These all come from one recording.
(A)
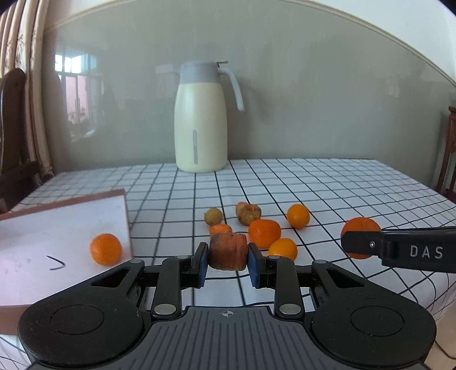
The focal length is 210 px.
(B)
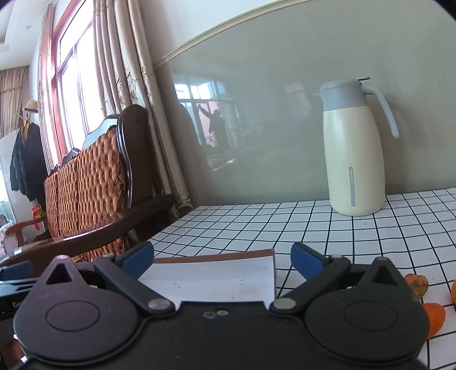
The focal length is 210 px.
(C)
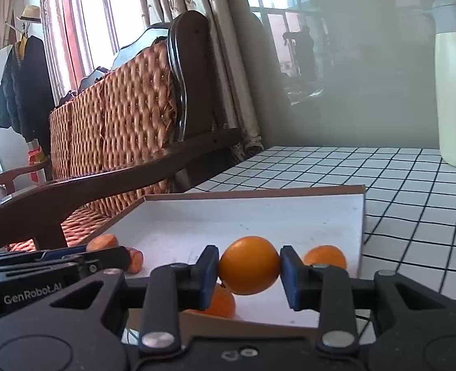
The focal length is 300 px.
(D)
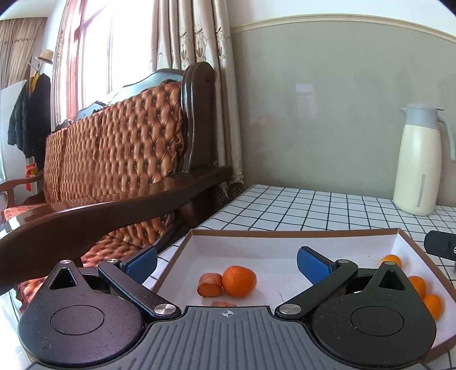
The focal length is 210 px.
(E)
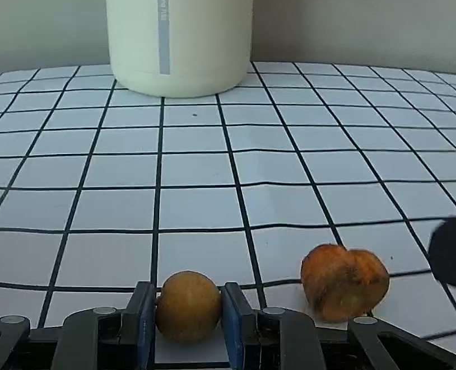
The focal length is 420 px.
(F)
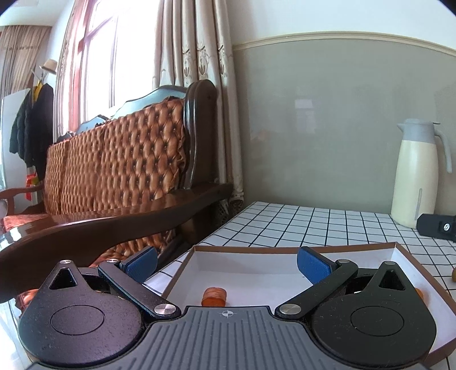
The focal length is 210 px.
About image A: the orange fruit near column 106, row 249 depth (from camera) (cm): 20.3
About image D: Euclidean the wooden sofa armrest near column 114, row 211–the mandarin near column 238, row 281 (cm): 22.1
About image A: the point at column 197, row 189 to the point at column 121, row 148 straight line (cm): 34.5
